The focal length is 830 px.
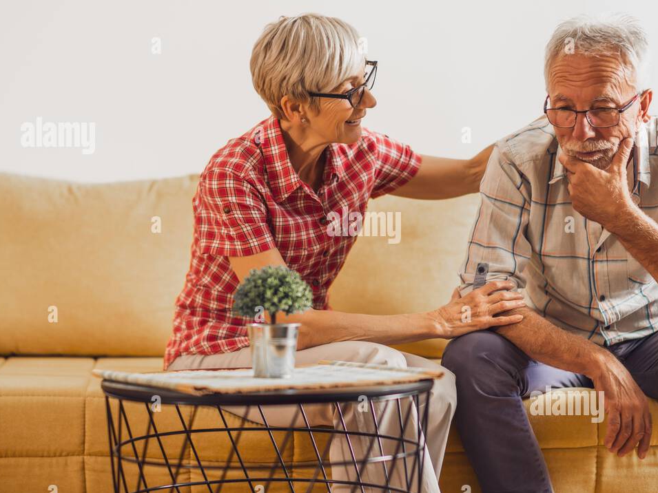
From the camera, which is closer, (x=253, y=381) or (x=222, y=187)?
(x=253, y=381)

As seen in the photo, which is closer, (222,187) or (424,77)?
(222,187)

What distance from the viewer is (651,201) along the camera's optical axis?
5.79 feet

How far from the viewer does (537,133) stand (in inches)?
72.4

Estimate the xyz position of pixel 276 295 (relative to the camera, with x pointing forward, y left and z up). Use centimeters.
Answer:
(131, 8, -8)

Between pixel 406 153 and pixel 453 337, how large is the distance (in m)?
0.55

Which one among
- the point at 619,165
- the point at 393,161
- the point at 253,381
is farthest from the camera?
the point at 393,161

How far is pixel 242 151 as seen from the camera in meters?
1.79

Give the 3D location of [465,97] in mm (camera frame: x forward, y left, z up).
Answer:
(2641, -438, 478)

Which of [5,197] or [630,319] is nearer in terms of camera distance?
[630,319]

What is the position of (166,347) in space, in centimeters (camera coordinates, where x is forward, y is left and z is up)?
(201, 39, -24)

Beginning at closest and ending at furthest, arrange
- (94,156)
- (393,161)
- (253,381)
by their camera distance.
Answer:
(253,381), (393,161), (94,156)

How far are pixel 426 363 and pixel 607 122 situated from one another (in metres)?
0.62

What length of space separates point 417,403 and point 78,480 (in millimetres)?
789

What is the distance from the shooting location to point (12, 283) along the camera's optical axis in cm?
221

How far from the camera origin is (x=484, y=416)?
1.59 metres

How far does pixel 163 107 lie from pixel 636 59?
1.45 m

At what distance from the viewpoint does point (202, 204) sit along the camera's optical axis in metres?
1.79

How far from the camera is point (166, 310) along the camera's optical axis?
2.25 metres

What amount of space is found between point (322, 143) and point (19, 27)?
1.24 metres

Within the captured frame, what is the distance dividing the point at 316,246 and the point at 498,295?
42 cm

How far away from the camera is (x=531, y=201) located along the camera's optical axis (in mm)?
1788

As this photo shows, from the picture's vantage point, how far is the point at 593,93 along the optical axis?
1635 millimetres
